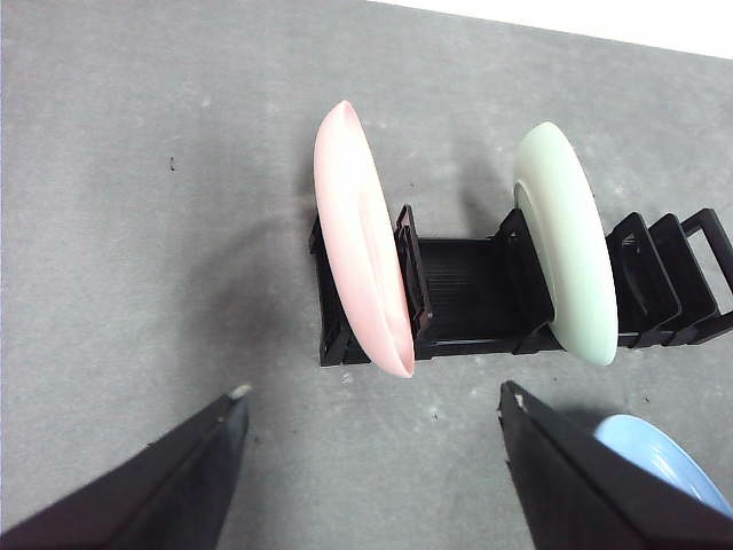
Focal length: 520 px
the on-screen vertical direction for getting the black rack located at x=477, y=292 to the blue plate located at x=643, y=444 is down
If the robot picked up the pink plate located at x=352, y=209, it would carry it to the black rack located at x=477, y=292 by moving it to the right in the frame.
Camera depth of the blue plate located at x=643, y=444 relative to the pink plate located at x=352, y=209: farther.
